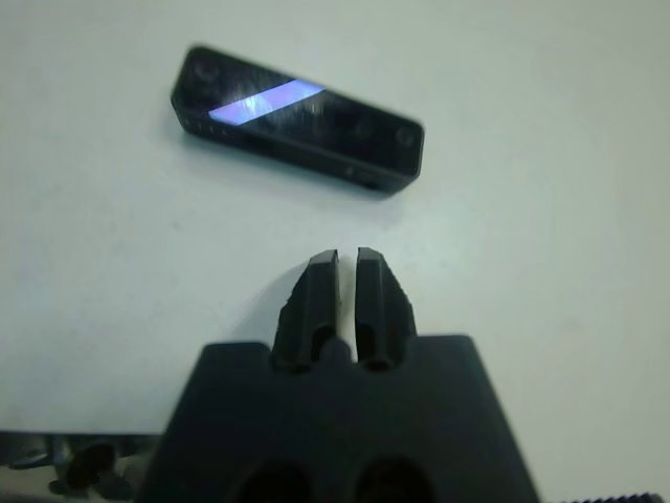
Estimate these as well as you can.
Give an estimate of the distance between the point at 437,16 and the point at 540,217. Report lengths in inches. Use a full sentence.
The real-world distance between the point at 437,16 and the point at 540,217 is approximately 4.8 in.
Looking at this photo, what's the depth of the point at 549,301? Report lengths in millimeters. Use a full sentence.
In camera coordinates, the point at 549,301 has a depth of 163 mm.
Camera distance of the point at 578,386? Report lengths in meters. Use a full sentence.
The point at 578,386 lies at roughly 0.161 m from the camera.
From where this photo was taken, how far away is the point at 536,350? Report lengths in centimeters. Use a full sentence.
Along the camera's viewing axis, the point at 536,350 is 15.7 cm out.
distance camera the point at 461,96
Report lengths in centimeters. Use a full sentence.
The distance between the lens and the point at 461,96 is 16.4 cm.
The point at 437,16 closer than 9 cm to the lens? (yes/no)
no
